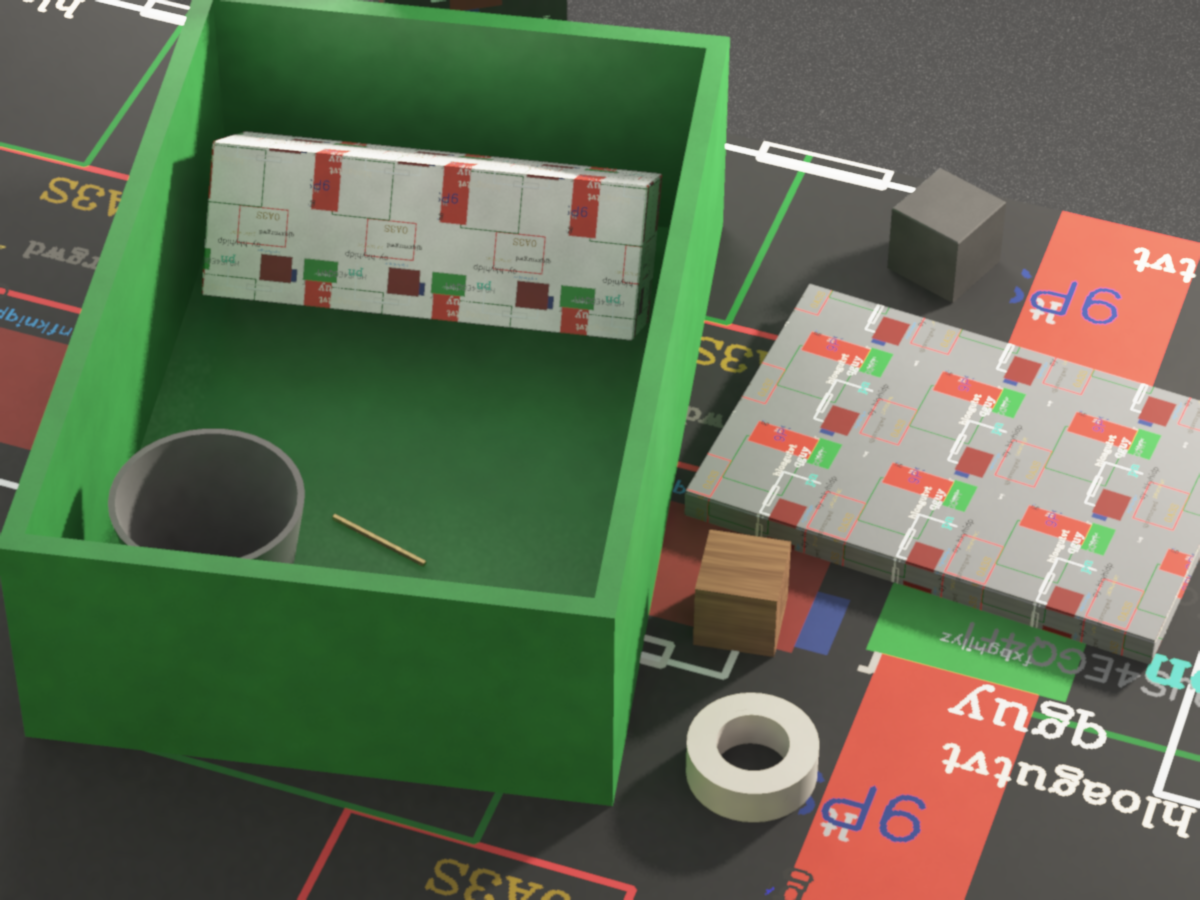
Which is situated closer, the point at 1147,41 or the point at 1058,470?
the point at 1058,470

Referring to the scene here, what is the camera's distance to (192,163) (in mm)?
1843

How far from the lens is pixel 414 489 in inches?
70.06

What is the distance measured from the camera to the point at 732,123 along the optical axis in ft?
10.809

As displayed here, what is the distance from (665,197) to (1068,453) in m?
0.252

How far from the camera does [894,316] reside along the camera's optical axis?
1.846 metres

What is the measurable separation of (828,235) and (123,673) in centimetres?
46.6

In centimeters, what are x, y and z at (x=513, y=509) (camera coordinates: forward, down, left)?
(177.1, 2.8, 4.0)

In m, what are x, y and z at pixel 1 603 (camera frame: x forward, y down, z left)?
(1.732, 0.069, 0.271)

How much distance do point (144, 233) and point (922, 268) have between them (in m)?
0.386

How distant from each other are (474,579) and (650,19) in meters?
1.716

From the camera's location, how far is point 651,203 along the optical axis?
1808 millimetres

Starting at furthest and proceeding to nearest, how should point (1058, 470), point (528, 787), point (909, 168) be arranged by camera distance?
point (909, 168) > point (1058, 470) > point (528, 787)

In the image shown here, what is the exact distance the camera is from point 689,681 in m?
1.701

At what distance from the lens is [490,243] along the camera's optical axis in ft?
5.880

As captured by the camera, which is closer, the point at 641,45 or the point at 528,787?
the point at 528,787

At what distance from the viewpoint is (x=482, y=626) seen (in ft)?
5.186
